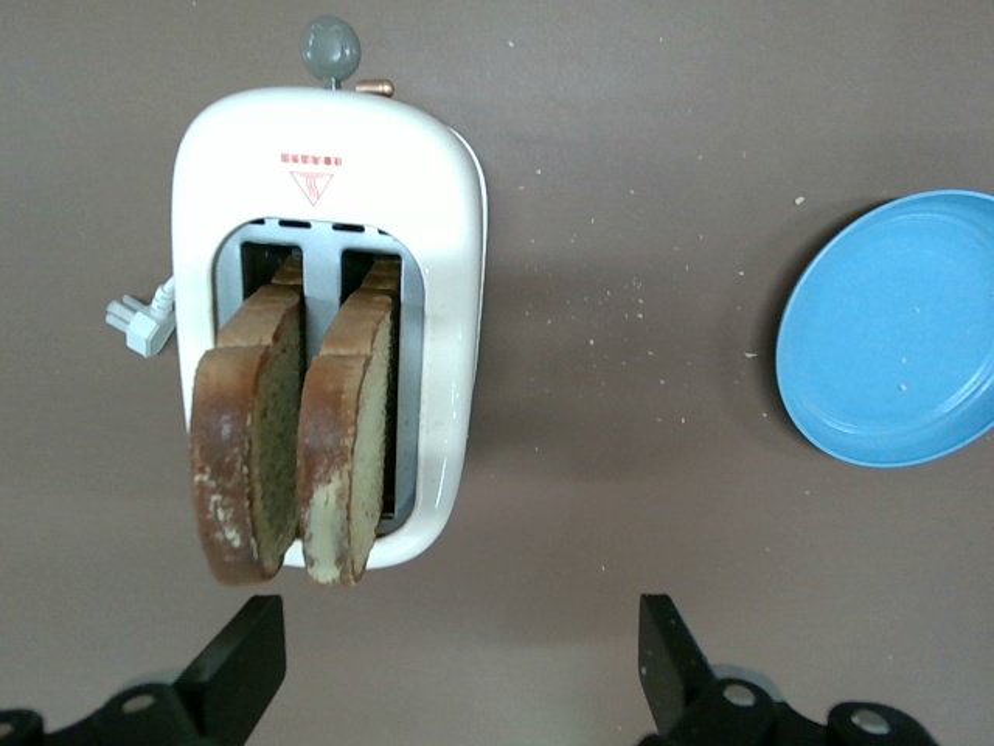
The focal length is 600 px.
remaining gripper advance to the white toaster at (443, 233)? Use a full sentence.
Moving straight along its axis, the tool tip reaches the level of the white toaster at (443, 233) after 9.4 cm.
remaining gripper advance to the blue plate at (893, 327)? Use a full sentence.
Moving straight along its axis, the tool tip reaches the level of the blue plate at (893, 327) after 27.5 cm.
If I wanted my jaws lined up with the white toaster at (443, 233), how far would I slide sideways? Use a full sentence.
The left/right gap between the gripper fingers and the white toaster at (443, 233) measures 1.4 cm to the left.
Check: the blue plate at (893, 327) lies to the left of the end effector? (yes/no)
no
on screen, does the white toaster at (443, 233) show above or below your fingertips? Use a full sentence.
In the 2D image, the white toaster at (443, 233) is above the fingertips.
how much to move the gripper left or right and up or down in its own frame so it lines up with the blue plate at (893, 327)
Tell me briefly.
Go 29.3 cm to the right and 7.6 cm up.
